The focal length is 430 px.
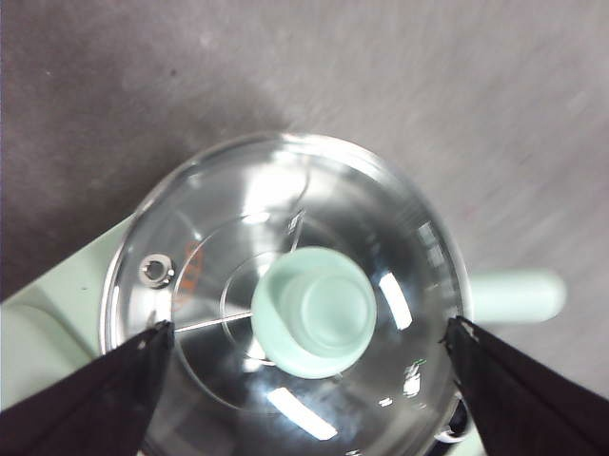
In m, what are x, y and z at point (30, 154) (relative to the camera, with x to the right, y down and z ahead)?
(-0.192, -0.051, 0.297)

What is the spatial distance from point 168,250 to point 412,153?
0.26 meters

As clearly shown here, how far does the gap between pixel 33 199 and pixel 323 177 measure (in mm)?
211

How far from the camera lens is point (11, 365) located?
0.20 metres

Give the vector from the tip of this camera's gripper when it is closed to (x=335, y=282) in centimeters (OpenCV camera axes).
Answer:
(0.7, -1.1, 2.2)

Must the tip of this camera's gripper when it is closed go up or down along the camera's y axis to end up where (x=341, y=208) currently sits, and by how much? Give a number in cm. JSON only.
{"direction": "up", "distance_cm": 4.0}

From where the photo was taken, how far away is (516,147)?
0.41m

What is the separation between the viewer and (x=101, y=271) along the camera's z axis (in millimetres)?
244

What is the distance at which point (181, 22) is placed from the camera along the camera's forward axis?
1.128 feet

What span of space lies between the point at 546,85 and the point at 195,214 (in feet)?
1.32

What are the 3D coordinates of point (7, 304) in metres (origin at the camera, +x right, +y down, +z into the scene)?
(-0.155, 0.039, 0.221)

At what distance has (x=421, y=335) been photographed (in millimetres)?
206

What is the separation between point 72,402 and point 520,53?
48.5 centimetres

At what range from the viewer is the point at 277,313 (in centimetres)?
15.3

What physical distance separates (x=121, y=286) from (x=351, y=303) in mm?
90

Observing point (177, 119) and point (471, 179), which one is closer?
point (177, 119)

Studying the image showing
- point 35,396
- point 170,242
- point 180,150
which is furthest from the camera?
point 180,150

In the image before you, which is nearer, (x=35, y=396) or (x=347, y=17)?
(x=35, y=396)

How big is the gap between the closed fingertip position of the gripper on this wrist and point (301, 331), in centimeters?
1.9

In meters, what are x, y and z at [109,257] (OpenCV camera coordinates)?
(-0.115, 0.017, 0.247)

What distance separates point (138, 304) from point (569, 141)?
432 millimetres

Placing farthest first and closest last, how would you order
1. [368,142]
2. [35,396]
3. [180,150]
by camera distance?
[368,142] > [180,150] > [35,396]

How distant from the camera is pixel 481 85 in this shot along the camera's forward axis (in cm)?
41.5

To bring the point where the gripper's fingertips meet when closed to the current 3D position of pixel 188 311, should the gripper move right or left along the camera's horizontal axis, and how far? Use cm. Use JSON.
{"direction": "left", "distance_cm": 5.8}

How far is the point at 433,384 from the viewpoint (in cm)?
19.5

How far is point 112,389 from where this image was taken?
0.303 feet

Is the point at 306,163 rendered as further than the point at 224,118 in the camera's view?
No
